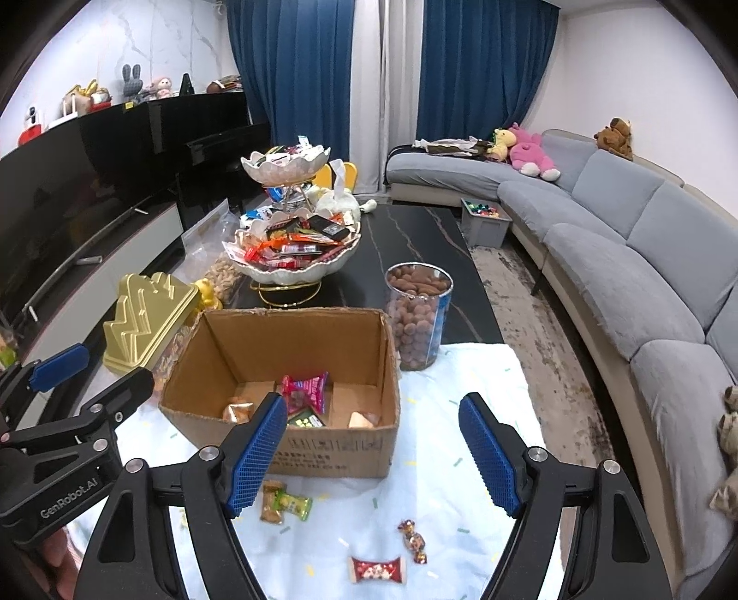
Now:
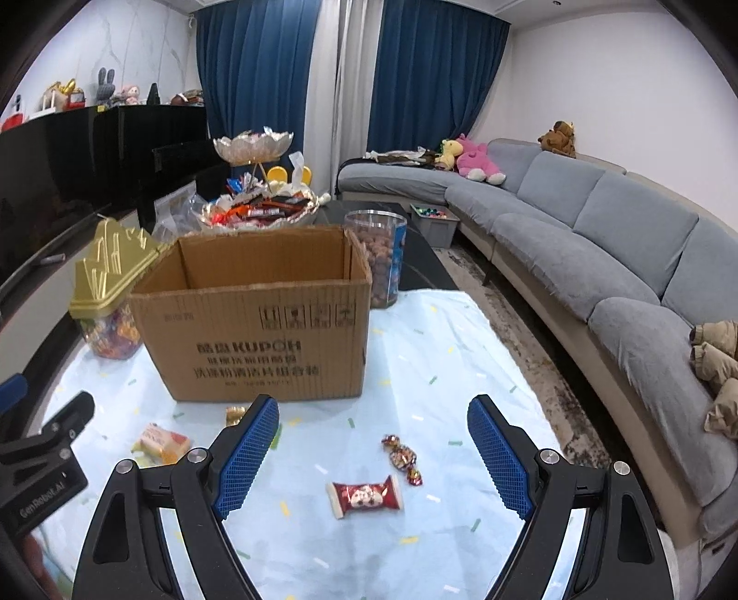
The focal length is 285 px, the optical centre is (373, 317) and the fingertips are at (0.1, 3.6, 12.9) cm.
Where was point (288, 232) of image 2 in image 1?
[319, 313]
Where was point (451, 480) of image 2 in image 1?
[451, 562]
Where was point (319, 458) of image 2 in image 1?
[343, 532]
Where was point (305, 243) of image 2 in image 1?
[338, 325]
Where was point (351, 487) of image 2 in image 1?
[366, 564]
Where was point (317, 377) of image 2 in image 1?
[345, 470]
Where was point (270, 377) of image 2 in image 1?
[302, 467]
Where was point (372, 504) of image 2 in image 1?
[381, 578]
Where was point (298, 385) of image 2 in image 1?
[328, 471]
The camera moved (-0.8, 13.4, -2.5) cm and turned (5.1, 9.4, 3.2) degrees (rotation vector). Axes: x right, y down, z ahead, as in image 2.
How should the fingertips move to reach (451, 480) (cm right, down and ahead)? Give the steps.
Match in image 1: (451, 562)
Lens distortion: too large to triangulate
Depth ~ 23.8 cm
Right of the camera ~ 7.6 cm
Down from the camera ~ 15.8 cm
From the fingertips = (right, down, depth) - fingertips = (7.6, 15.8, 23.8) - (0.1, 3.6, 12.9) = (7.5, 12.2, 10.9) cm
Between the fingers? no
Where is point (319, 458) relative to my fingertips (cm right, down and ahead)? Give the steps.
Match in image 1: (343, 532)
Lens distortion: too large to triangulate
Depth ~ 25.1 cm
Right of the camera ~ -5.3 cm
Down from the camera ~ 13.7 cm
From the fingertips = (right, down, depth) - fingertips = (-5.3, 13.7, 25.1) - (0.1, 3.6, 12.9) = (-5.4, 10.1, 12.2) cm
Between the fingers? no
